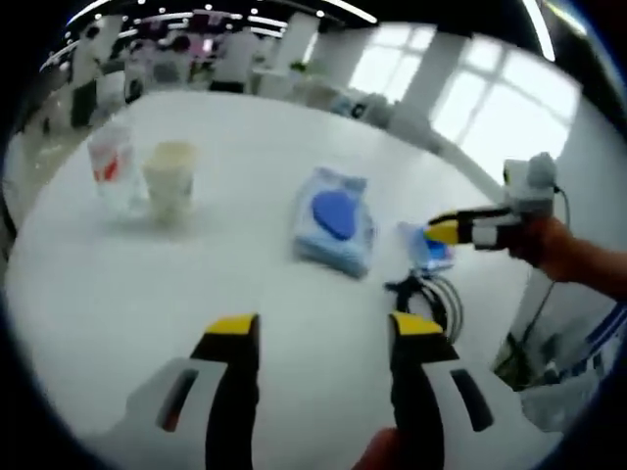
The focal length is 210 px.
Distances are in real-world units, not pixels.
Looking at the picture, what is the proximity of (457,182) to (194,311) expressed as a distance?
1342 mm

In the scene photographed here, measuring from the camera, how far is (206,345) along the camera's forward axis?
0.073 meters

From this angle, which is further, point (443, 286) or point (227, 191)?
point (443, 286)

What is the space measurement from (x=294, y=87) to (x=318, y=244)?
9.517 feet

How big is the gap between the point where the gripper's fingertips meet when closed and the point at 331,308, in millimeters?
91

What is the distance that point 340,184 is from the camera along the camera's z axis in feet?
1.240

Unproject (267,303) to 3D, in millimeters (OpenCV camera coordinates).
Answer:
(-52, 70, 188)

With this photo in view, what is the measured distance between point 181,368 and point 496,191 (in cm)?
255.0

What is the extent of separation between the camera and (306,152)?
469 millimetres

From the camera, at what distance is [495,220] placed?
0.591ft

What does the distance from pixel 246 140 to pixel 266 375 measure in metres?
0.439

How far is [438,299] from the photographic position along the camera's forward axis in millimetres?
258

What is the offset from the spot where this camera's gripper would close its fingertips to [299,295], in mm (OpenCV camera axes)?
(-20, 16, 83)

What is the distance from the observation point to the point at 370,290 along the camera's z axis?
0.805 feet

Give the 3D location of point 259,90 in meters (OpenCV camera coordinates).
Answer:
(-0.831, -1.856, 2.233)

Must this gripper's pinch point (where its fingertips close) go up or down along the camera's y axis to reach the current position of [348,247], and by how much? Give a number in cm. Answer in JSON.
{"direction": "up", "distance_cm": 2.8}

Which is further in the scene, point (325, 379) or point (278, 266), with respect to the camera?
point (278, 266)

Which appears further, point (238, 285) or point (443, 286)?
point (443, 286)

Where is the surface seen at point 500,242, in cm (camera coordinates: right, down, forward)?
(19.9, 1.3, 17.0)

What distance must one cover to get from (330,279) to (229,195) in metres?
0.180

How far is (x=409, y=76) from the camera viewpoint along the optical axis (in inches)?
94.17

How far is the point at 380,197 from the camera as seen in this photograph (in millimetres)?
439

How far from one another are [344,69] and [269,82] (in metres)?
2.409

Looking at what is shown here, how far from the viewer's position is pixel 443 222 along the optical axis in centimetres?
22.9

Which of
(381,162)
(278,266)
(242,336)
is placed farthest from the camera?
(381,162)

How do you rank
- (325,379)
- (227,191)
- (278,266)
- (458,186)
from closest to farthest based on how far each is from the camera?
(325,379)
(278,266)
(227,191)
(458,186)

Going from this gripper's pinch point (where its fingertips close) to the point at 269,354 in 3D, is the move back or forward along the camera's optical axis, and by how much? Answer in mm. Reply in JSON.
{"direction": "forward", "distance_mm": 28}
